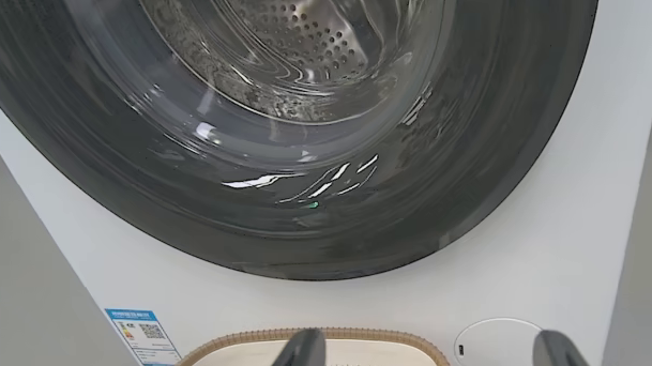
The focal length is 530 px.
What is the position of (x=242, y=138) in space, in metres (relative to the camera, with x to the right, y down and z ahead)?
(-0.072, -0.037, 0.494)

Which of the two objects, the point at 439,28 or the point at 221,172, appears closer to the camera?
the point at 439,28

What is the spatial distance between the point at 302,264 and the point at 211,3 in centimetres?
22.4

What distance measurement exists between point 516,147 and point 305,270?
0.219 m

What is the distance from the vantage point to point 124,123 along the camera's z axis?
1.565 ft

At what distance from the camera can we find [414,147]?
405mm

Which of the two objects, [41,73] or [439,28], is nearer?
[439,28]

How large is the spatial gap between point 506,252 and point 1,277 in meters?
0.910

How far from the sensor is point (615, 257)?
0.430 meters

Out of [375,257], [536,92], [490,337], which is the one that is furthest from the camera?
[490,337]

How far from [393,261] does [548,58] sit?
0.665 ft

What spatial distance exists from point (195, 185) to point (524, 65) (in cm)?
28.0

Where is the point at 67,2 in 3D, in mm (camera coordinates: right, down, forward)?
(-191, -133, 453)

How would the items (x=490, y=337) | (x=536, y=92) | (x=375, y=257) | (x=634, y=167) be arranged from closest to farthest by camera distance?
(x=536, y=92) < (x=634, y=167) < (x=375, y=257) < (x=490, y=337)

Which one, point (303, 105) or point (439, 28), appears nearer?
point (439, 28)

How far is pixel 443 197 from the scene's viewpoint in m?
0.399

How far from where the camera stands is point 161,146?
1.570 ft

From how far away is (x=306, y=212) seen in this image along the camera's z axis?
44.8 centimetres

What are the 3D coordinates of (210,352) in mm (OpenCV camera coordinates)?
(-117, 171, 546)

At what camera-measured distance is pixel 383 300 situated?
52.8cm

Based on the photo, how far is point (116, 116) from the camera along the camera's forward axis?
0.476 metres

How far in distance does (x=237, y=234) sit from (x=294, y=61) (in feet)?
0.506

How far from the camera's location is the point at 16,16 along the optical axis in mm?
449
